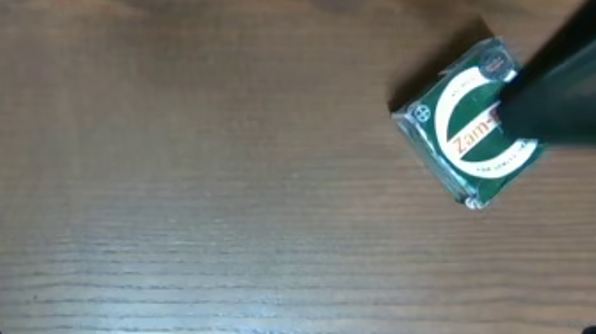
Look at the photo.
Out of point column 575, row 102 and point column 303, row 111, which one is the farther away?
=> Point column 303, row 111.
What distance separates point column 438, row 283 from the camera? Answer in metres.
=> 0.312 m.
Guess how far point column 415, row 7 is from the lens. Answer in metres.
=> 0.303 m.
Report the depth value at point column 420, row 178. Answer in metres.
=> 0.308 m.
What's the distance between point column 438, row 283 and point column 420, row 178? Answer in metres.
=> 0.057 m.
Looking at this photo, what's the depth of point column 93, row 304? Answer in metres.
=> 0.287 m.
